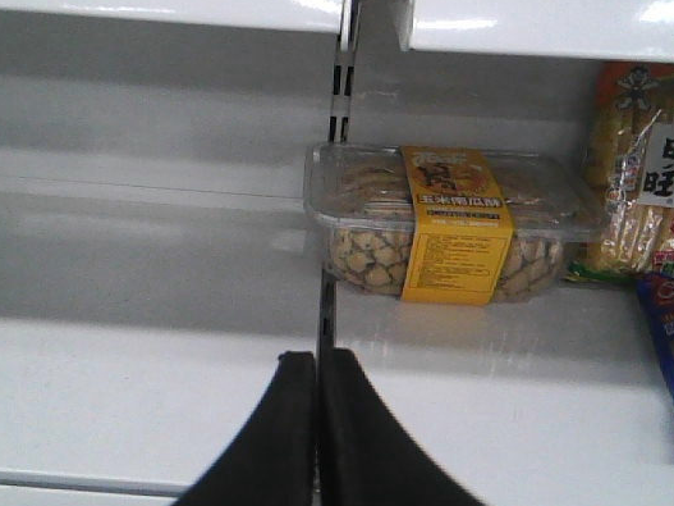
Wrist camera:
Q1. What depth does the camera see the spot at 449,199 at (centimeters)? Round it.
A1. Around 50 centimeters

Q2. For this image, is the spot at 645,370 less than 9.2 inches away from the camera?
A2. No

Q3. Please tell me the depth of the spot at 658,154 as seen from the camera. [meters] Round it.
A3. Around 0.54 meters

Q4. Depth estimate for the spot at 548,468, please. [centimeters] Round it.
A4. Around 40 centimeters

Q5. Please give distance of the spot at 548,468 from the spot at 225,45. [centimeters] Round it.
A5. Around 43 centimeters

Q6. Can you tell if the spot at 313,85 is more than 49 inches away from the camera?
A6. No

